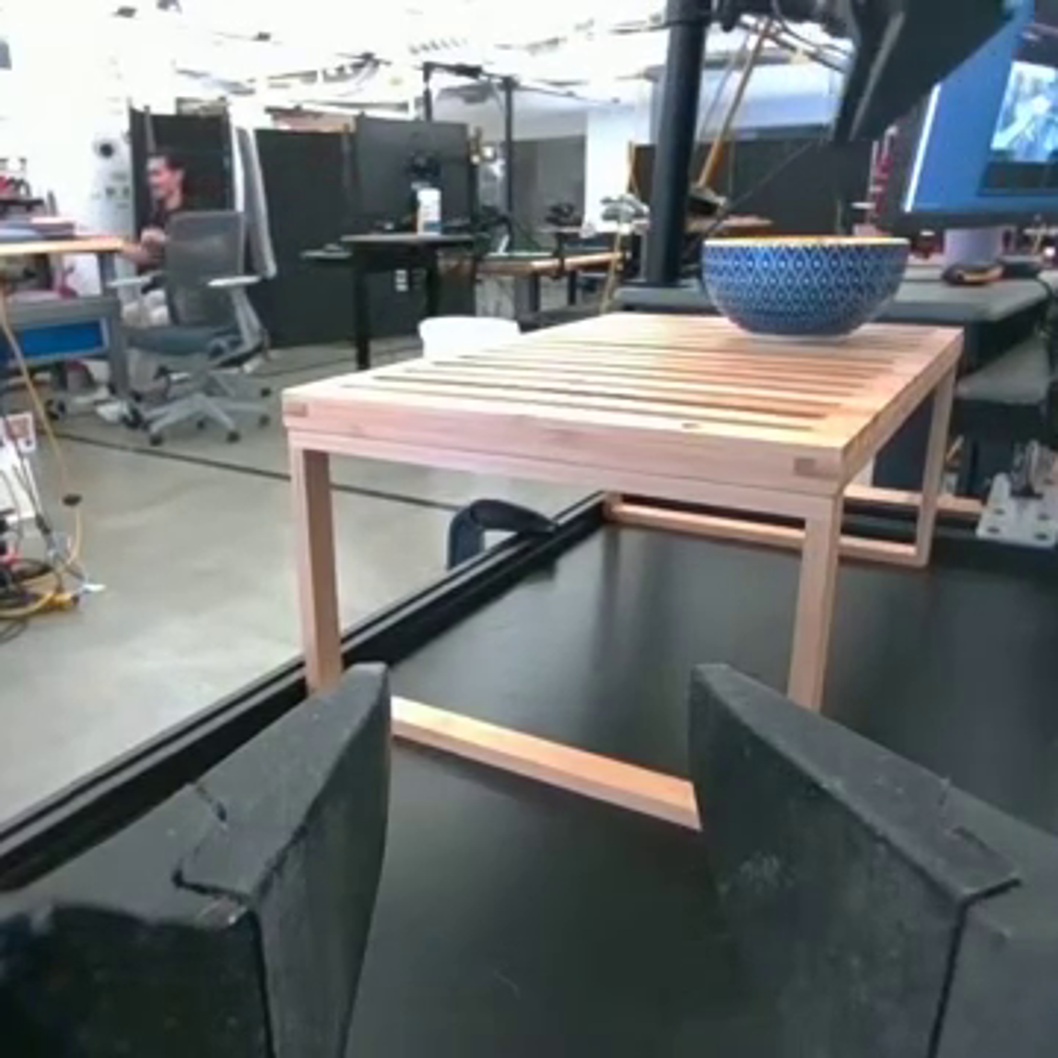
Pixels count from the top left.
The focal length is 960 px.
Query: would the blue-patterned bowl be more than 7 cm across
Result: No
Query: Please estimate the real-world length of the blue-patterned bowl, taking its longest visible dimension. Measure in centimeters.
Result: Around 10.6 cm, longest side.
